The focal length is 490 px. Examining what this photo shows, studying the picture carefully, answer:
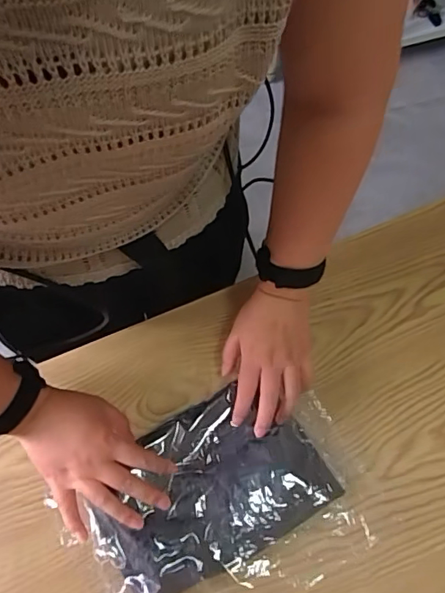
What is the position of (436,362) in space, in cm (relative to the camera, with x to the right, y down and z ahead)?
(25.1, 7.8, 57.2)

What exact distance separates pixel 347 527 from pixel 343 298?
0.846 ft

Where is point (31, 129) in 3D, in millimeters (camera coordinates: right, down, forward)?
(-88, -77, 227)

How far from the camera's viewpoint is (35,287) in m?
0.430

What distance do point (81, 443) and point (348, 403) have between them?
29.0 centimetres

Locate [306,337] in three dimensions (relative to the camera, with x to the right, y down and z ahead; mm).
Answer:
(88, 43, 512)

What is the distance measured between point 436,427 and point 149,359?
0.332 m

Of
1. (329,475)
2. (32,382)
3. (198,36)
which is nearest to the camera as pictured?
(198,36)

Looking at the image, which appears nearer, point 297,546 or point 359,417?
point 297,546

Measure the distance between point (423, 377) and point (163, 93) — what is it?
460mm

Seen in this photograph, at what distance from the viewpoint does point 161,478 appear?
0.475 m

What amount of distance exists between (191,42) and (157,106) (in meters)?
0.035

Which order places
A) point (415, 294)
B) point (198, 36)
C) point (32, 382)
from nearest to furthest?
point (198, 36)
point (32, 382)
point (415, 294)

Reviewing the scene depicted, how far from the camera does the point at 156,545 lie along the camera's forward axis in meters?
0.446

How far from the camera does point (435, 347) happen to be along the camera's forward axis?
22.78 inches

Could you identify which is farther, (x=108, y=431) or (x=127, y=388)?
(x=127, y=388)

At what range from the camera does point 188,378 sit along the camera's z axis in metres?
0.556

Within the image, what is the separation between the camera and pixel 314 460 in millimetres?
496

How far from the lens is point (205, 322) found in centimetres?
58.0

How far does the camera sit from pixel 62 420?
0.437 m

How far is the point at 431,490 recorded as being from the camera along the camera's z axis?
0.511m

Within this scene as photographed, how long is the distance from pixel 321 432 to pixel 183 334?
19.2 cm
